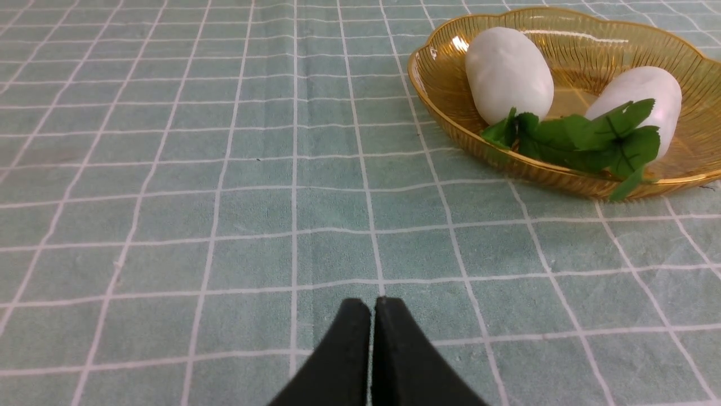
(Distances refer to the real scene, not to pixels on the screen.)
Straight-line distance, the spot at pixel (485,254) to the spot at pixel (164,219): 191 millimetres.
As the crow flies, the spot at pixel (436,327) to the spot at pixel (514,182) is 130 millimetres.
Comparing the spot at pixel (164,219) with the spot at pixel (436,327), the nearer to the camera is the spot at pixel (436,327).
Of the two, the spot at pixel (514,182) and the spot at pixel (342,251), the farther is the spot at pixel (514,182).
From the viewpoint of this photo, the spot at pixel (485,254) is 293 millimetres away.
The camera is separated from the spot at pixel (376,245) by 296 millimetres.
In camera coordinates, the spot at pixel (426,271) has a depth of 282 millimetres.
